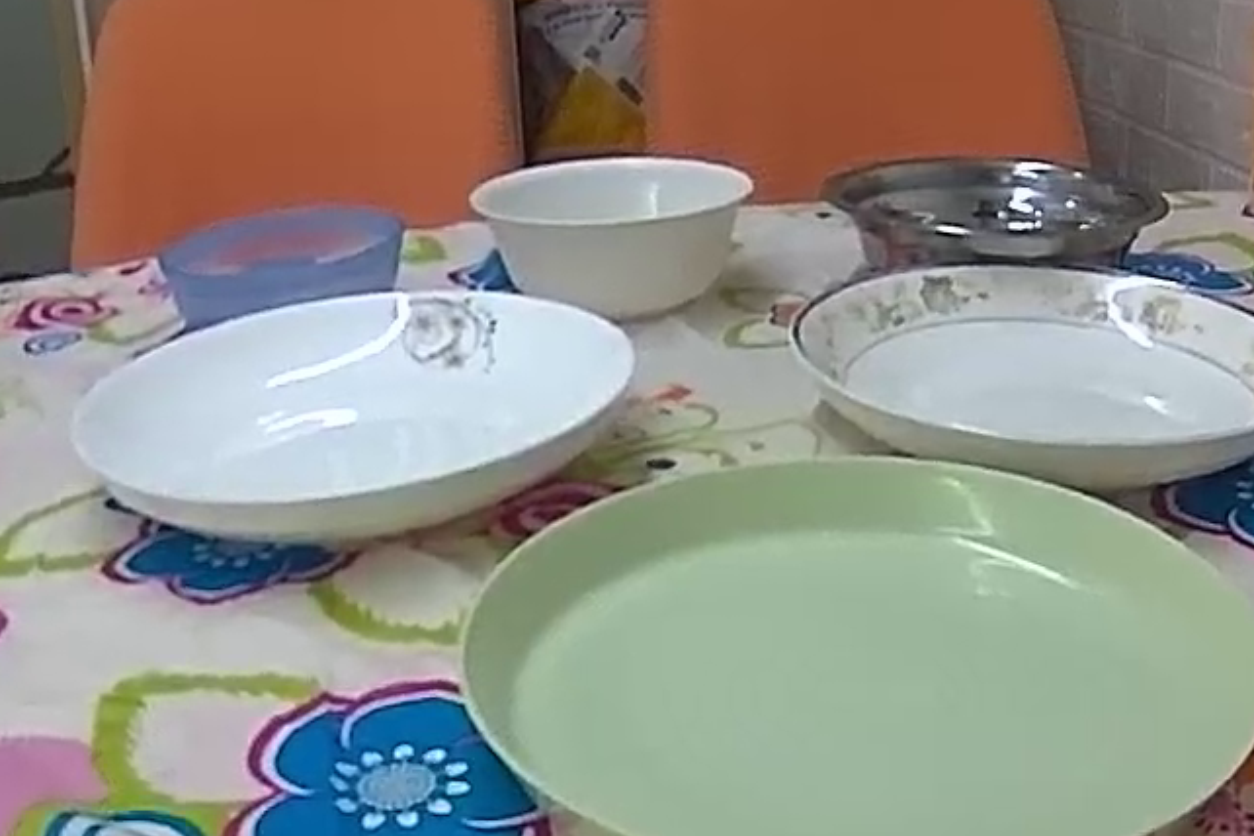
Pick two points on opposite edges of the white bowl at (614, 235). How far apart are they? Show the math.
True size ≈ 9.6 cm
Edges: (496, 248), (736, 232)
Size in the image = √((736 − 496)² + (248 − 232)²) = 241 px
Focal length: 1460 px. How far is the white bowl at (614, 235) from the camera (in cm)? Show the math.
Depth = focal length × true size / size in the image = 1460 × 9.6 / 241 = 58.2 cm
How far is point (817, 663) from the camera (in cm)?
34.8
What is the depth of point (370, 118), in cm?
109.1
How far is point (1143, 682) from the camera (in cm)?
32.6
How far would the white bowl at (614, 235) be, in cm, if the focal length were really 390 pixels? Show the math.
Depth = focal length × true size / size in the image = 390 × 9.6 / 241 = 15.5 cm
